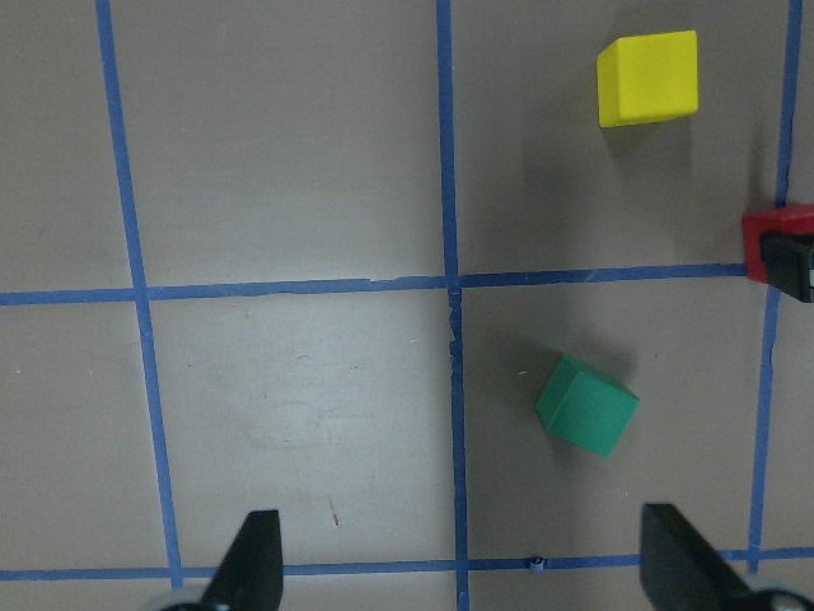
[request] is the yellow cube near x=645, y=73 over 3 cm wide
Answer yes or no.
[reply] yes
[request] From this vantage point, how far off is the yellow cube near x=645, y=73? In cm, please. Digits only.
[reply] 37.1
